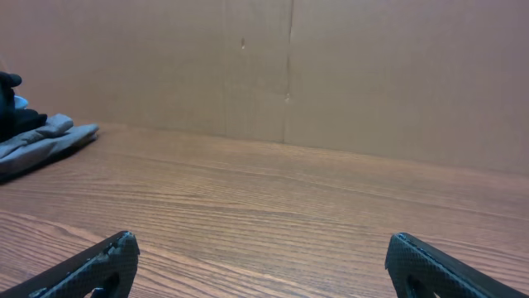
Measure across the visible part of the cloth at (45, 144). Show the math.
Actual span ~ 6.0 cm
Endpoints: (39, 128), (51, 157)
Apparent span = sqrt((51 - 39)**2 + (157 - 128)**2) = 31 px
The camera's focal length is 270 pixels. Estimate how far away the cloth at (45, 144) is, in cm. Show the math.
Depth = focal length * actual span / apparent span = 270 * 6.0 / 31 = 52.3 cm
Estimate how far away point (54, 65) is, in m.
0.730
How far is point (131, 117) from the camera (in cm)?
73.5
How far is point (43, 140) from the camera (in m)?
0.513
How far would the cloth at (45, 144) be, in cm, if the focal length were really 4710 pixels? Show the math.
Depth = focal length * actual span / apparent span = 4710 * 6.0 / 31 = 911.6 cm
